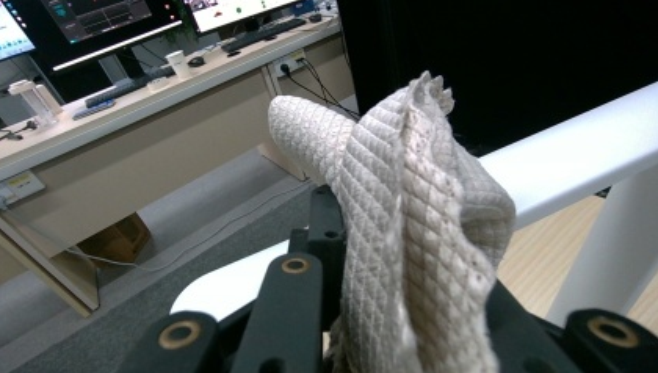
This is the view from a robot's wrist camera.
1. Is the spot at (210, 174) nearer to the point the photo was taken from than the spot at (184, 76)?
Nope.
2. depth from camera for the long wooden desk at (154, 116)
Give it in feet. Roughly is fine.
5
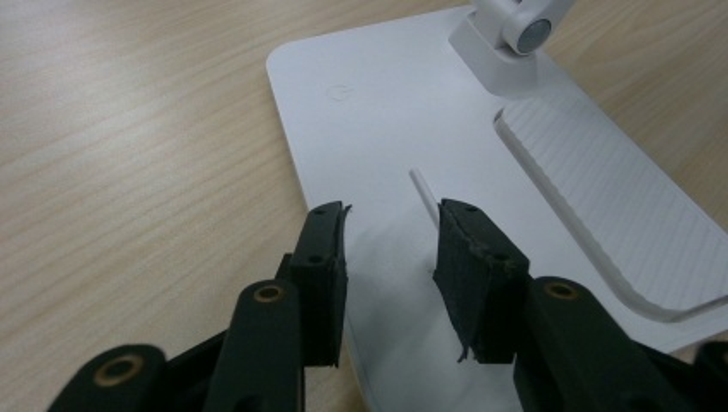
3. Is the spot at (558, 306) nearer to the point the photo was taken from than the spot at (122, 287)?
Yep.
